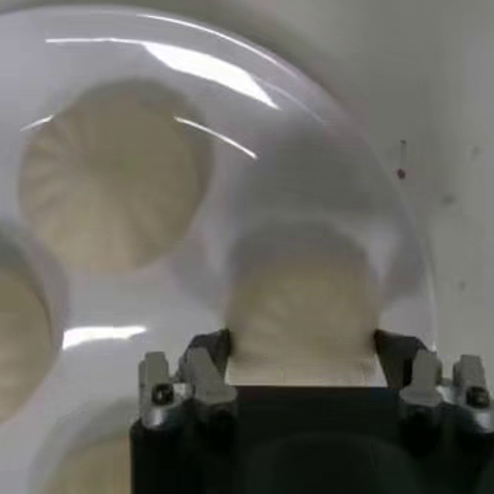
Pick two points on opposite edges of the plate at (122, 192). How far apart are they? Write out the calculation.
True size ≈ 20.2 cm
Edges: (122, 7), (122, 427)
Size in pixels = 427 − 7 = 420 px
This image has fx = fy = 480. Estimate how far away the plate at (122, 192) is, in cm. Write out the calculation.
Depth = focal length × true size ÷ size in pixels = 480 × 20.2 ÷ 420 = 23.1 cm
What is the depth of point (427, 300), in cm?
25.5
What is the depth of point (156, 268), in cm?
24.2
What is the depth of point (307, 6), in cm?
25.4
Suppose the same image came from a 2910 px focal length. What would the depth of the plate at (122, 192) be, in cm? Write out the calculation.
Depth = focal length × true size ÷ size in pixels = 2910 × 20.2 ÷ 420 = 140.0 cm
